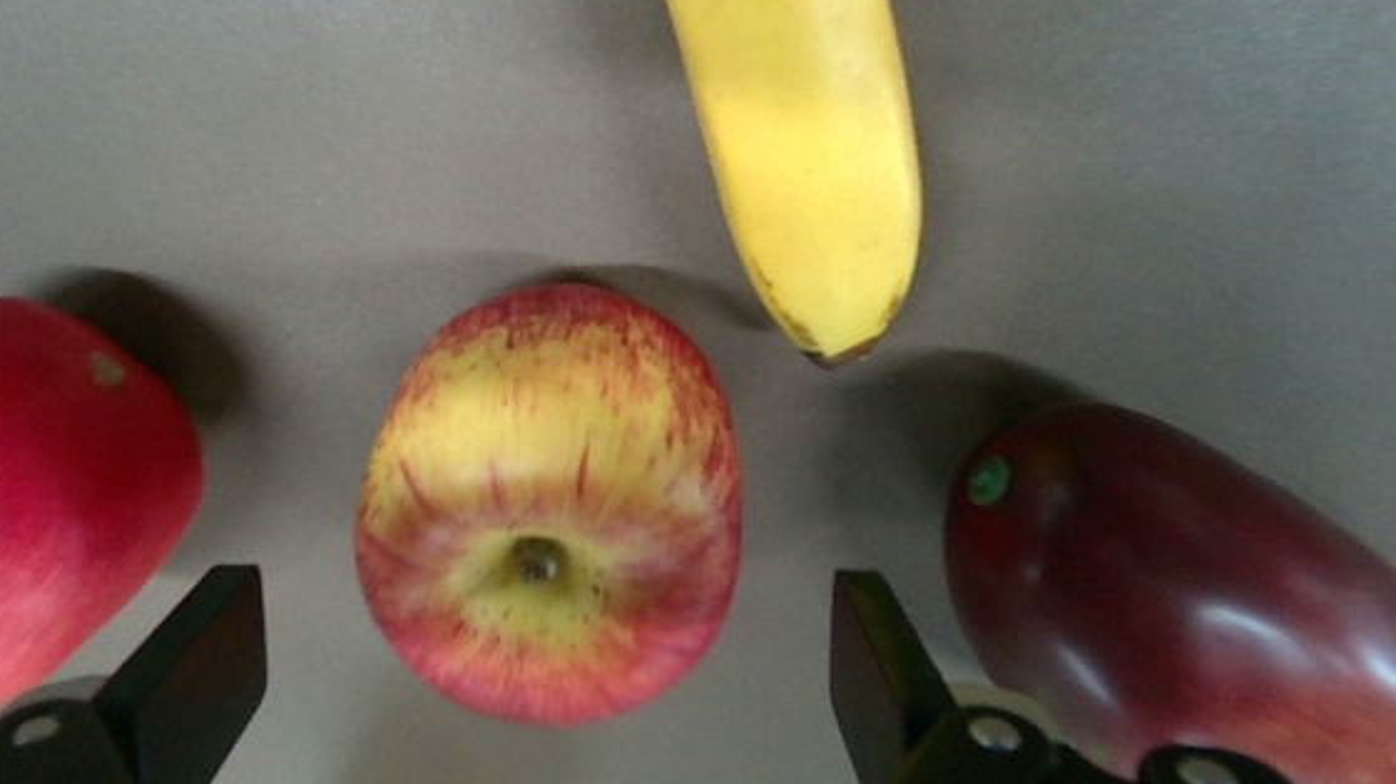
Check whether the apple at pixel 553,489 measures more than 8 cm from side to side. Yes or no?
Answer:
no
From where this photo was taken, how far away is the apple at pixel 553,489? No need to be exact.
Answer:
The camera is 15 cm from the apple at pixel 553,489.
